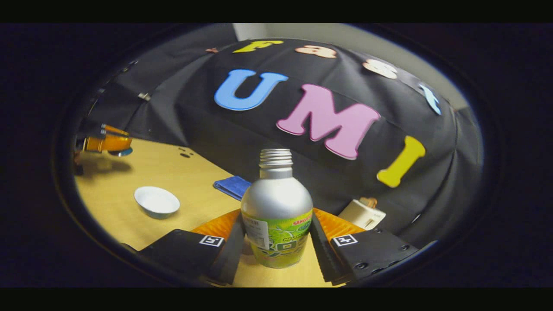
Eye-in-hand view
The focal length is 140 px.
camera depth of the surface at (219, 123): 0.587 meters
the surface at (264, 171) depth value: 0.111 meters
the surface at (332, 141) range from camera: 0.516 meters
